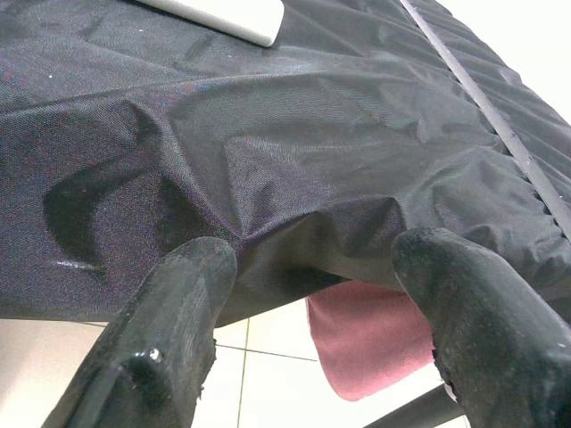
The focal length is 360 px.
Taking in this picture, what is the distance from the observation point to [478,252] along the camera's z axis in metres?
0.075

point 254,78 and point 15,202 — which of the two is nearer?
point 15,202

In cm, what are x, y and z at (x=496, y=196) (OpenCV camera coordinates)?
(10.3, -0.4, 17.5)

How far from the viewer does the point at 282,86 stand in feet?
0.528

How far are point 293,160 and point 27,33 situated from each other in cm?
11.0

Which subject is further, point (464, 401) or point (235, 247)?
point (235, 247)

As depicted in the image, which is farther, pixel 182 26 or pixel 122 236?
pixel 182 26

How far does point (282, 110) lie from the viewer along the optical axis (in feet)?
0.510

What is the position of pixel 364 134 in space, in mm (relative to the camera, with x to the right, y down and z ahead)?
(38, -34, 173)

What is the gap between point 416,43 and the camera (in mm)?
278

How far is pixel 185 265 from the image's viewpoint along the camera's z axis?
0.250 feet

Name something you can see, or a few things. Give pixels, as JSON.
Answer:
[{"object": "pink cloth", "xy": [366, 334]}]

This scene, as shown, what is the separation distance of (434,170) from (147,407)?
15.1cm

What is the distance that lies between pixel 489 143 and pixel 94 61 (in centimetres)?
20.9

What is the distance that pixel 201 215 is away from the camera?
0.404 feet

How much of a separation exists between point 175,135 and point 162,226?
32 mm

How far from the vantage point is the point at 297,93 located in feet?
0.539

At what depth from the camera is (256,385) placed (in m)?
0.796
